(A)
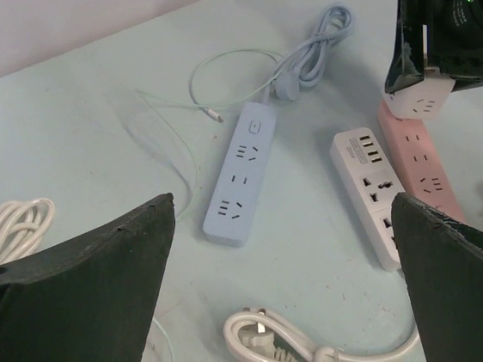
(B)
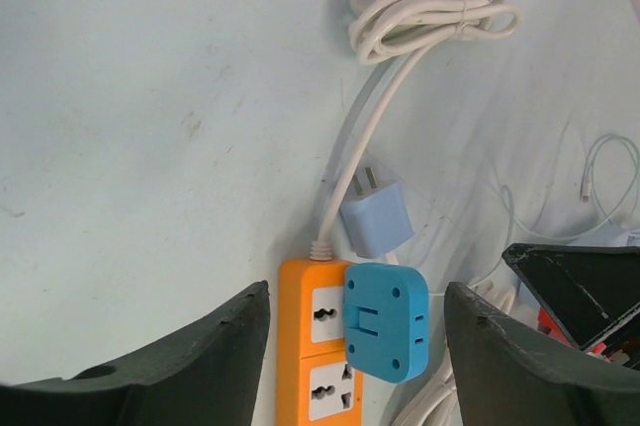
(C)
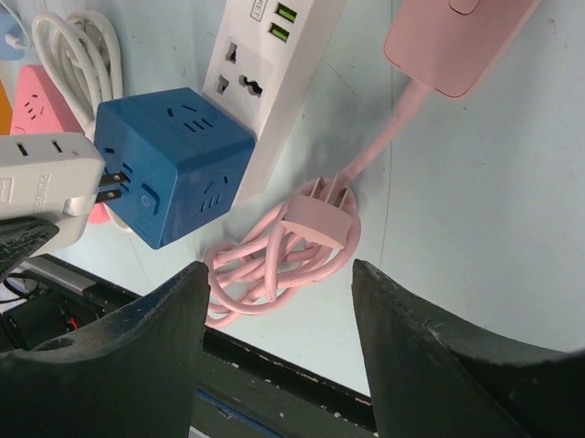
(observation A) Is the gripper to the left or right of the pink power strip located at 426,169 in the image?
Left.

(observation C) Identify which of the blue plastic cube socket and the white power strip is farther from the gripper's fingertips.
The white power strip.

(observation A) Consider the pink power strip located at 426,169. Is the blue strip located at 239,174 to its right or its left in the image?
Left.

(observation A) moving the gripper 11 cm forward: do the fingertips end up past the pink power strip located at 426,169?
No.

